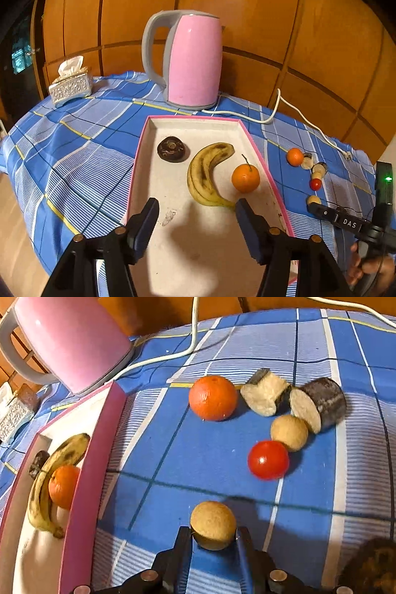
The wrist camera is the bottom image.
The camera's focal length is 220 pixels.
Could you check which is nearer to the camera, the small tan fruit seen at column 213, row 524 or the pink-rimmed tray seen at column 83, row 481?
The small tan fruit
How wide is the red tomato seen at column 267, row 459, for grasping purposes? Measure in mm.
26mm
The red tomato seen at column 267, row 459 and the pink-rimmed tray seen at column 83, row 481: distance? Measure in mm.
139mm
